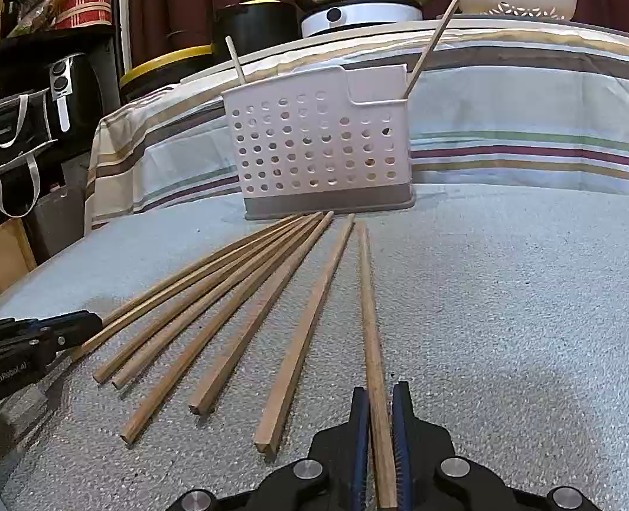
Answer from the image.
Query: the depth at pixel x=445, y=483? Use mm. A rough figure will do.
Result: 63
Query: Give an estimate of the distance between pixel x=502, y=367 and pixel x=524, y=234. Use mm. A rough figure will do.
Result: 153
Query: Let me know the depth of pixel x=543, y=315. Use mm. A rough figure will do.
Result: 147
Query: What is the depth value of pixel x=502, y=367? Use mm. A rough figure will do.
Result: 124
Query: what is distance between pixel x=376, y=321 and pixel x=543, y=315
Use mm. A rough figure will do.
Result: 83
